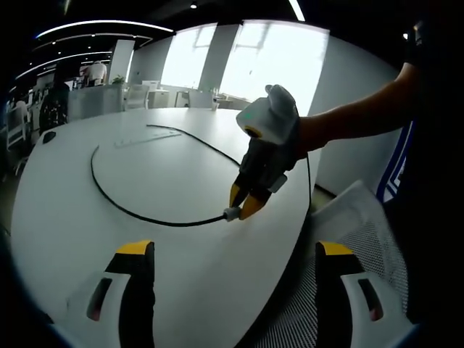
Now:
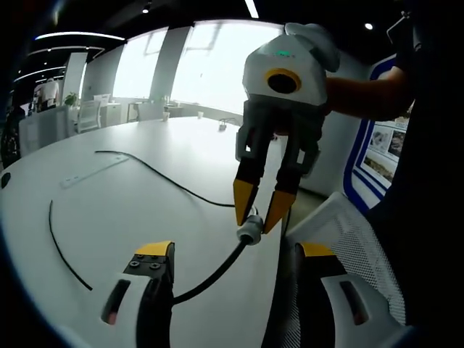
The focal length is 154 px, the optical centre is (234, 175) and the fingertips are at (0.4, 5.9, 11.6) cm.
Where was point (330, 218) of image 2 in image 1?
[351, 204]
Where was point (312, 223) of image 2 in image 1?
[334, 207]
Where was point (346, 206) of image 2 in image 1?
[366, 194]
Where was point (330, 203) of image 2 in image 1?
[351, 190]
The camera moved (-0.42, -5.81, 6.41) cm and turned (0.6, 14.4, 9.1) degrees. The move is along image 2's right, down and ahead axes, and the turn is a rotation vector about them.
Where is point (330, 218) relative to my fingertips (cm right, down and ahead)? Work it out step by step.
Match in image 1: (351, 204)
Lens distortion: too large to triangulate
Depth: about 26.1 cm
Right of the camera: about 19.7 cm
Down from the camera: about 8.8 cm
Offset = (right, down, depth) - fingertips = (19.7, 8.8, 26.1) - (0.4, 5.9, 11.6) = (19.3, 2.9, 14.5) cm
Between the fingers? no
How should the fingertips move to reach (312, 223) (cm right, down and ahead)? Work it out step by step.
Match in image 1: (334, 207)
Lens distortion: too large to triangulate
Depth: about 29.9 cm
Right of the camera: about 17.2 cm
Down from the camera: about 10.7 cm
Offset = (right, down, depth) - fingertips = (17.2, 10.7, 29.9) - (0.4, 5.9, 11.6) = (16.8, 4.8, 18.3) cm
Between the fingers? no
